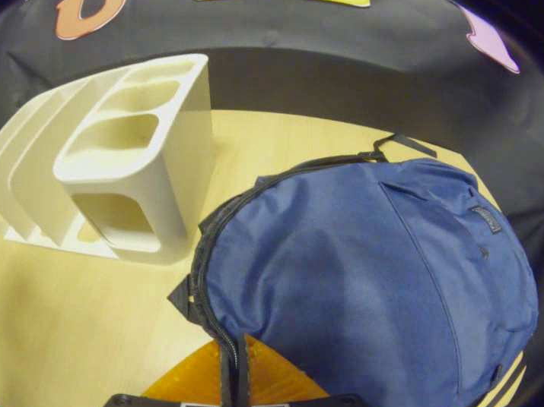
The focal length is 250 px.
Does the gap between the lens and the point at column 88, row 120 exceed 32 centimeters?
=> no
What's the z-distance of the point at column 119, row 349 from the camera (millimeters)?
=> 191 millimeters
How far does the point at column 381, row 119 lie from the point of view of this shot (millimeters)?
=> 561 millimeters
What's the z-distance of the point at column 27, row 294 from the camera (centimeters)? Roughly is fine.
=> 22 centimeters
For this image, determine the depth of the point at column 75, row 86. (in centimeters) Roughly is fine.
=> 30 centimeters
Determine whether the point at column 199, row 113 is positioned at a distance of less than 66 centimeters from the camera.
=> yes
